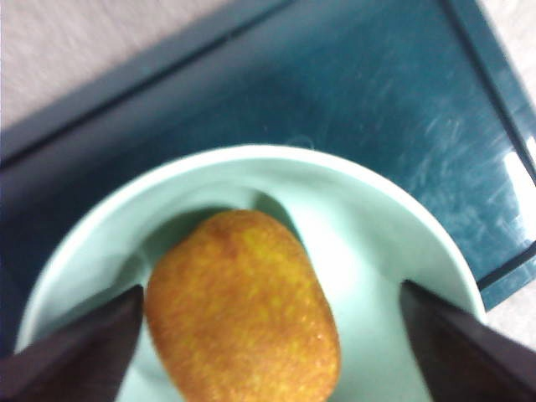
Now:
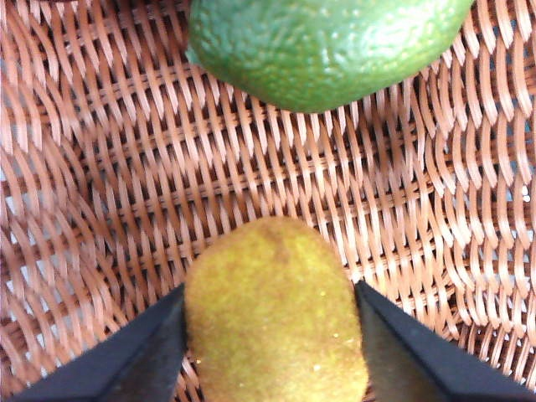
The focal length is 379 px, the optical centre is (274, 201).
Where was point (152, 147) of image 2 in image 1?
out of view
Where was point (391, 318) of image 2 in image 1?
on the gripper
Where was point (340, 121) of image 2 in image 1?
out of view
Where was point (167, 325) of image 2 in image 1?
on the gripper
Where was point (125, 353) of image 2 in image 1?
on the gripper
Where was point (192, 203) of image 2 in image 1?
out of view
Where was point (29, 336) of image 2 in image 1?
out of view
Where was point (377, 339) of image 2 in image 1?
on the gripper
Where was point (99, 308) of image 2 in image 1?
out of view
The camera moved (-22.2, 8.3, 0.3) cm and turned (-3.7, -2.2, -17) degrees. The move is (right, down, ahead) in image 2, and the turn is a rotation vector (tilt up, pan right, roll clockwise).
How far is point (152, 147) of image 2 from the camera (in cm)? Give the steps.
In image 1: out of view, so can't triangulate
Depth by eye ≈ 14.9 cm
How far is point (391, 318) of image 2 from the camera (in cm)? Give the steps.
In image 1: it moves with the camera, so can't triangulate
Depth by eye ≈ 9.5 cm
